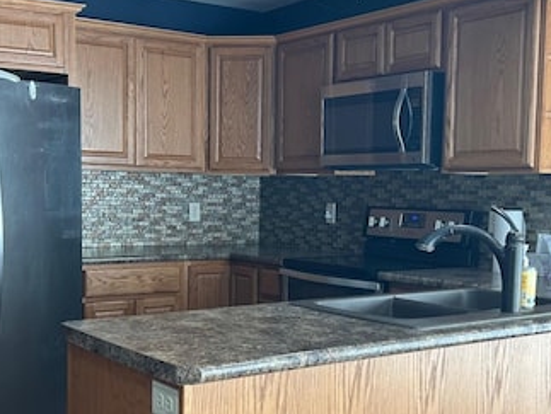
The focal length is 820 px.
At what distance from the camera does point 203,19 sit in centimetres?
521

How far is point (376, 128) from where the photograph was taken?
3.92m

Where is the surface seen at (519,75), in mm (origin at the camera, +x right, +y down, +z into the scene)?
(967, -518, 3271)

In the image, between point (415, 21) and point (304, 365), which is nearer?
point (304, 365)

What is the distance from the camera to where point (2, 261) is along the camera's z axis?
3611 millimetres

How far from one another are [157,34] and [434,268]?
2.10 metres

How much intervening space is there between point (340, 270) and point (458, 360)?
189 centimetres

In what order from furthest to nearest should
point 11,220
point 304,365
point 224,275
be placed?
1. point 224,275
2. point 11,220
3. point 304,365

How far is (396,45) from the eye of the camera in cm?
388

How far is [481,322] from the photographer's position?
200 cm

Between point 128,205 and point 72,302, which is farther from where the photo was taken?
point 128,205

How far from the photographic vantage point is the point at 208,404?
1.54 m

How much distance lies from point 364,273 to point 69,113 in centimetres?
157

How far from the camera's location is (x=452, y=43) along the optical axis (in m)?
3.57

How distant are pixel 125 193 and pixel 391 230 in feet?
5.49

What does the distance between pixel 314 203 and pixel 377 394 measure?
10.5 feet

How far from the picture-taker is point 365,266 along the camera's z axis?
12.5 ft

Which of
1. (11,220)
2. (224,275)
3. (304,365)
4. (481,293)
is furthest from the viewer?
(224,275)

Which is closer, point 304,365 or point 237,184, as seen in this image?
point 304,365

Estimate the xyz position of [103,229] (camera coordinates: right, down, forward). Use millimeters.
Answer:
(-1024, 134, 4848)

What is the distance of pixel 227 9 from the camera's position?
529 centimetres

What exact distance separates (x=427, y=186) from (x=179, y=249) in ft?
5.04

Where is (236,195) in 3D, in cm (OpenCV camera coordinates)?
(-26, -8, 536)
